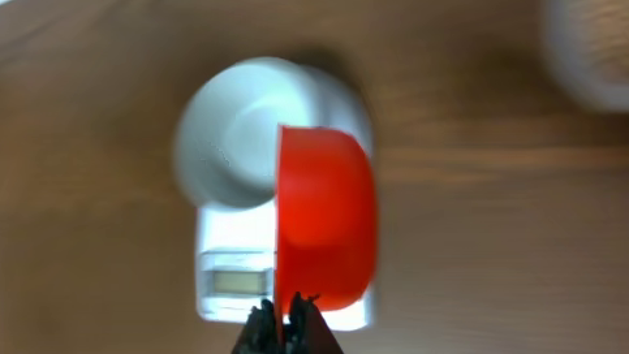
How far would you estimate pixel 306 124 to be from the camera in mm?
348

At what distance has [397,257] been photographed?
1.119ft

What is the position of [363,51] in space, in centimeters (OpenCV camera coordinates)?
(4.4, -11.3, 39.1)

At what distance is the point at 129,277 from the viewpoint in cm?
43.7

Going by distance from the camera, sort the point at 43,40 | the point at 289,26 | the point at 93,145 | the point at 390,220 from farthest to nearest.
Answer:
the point at 43,40
the point at 93,145
the point at 289,26
the point at 390,220

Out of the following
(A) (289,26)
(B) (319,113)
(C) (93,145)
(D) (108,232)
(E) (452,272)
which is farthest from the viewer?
(C) (93,145)

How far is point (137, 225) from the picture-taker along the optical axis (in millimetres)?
447

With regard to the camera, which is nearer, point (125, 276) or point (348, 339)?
point (348, 339)

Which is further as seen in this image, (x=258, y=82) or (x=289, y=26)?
(x=289, y=26)

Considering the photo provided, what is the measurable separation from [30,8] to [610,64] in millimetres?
736

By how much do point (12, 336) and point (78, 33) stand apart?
16.16 inches

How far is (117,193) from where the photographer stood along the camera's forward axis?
1.537ft

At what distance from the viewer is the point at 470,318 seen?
0.314 m

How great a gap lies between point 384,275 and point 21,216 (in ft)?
1.587

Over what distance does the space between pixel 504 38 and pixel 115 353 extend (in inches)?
18.54

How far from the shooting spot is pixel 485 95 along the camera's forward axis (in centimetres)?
34.5

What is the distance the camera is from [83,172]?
0.498m

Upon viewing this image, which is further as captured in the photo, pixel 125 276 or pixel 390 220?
pixel 125 276

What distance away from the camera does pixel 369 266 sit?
11.9 cm

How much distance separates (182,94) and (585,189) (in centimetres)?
38.1

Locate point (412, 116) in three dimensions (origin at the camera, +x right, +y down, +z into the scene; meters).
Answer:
(0.080, -0.050, 0.362)

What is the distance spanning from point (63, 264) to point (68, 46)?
1.002ft

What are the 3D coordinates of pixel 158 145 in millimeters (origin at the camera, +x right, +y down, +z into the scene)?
(-176, -36, 462)
